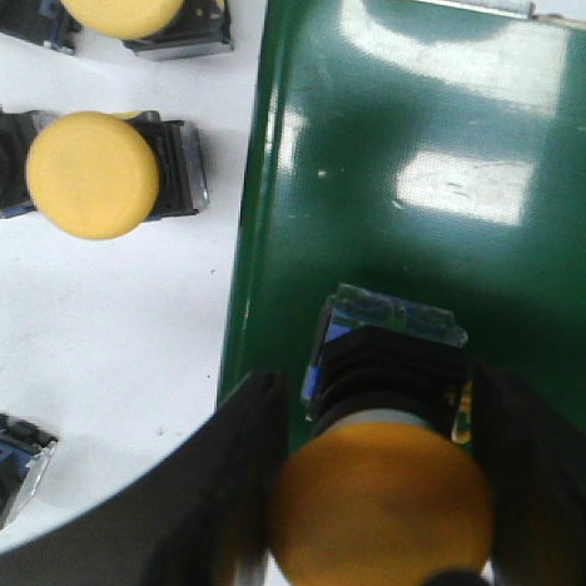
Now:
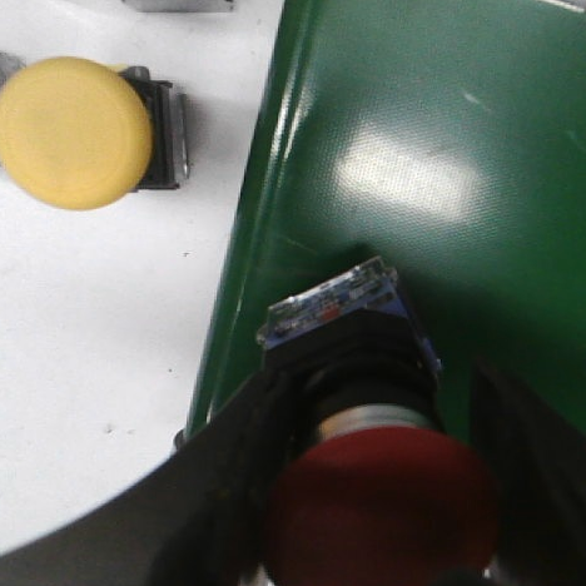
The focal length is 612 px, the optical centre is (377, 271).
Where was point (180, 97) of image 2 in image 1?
[194, 132]
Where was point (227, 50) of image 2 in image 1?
[232, 85]
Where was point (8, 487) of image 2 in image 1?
[79, 489]
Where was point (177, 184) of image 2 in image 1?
[196, 209]
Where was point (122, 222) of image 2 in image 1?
[155, 247]
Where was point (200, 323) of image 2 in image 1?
hidden
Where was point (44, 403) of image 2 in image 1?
[103, 413]
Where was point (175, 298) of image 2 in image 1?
[208, 311]
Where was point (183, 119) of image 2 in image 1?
[198, 151]
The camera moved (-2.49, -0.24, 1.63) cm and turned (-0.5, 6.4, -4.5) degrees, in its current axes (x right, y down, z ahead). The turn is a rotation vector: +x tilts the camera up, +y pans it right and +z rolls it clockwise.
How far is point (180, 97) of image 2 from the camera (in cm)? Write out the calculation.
In image 1: (194, 132)
Lens distortion: small
Without the rotation = (194, 132) rotated by (0.5, -6.4, 4.5) degrees = (129, 103)
Shift in x = 129 - 180 = -51 px
Pixels from centre = 129 - 377 = -248 px
Depth = (focal length * move right - pixels from centre * move ahead) / shift = (612 * (-2.49) - (-248) * 1.63) / (-51) = (-1523.88 - (-404.24)) / (-51) = -1119.64 / (-51) = 22.0 cm
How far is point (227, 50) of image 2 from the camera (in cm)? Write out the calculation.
In image 1: (232, 85)
Lens distortion: small
Without the rotation = (232, 85) rotated by (0.5, -6.4, 4.5) degrees = (173, 59)
Shift in x = 173 - 227 = -54 px
Pixels from centre = 173 - 377 = -204 px
Depth = (focal length * move right - pixels from centre * move ahead) / shift = (612 * (-2.49) - (-204) * 1.63) / (-54) = (-1523.88 - (-332.52)) / (-54) = -1191.36 / (-54) = 22.1 cm
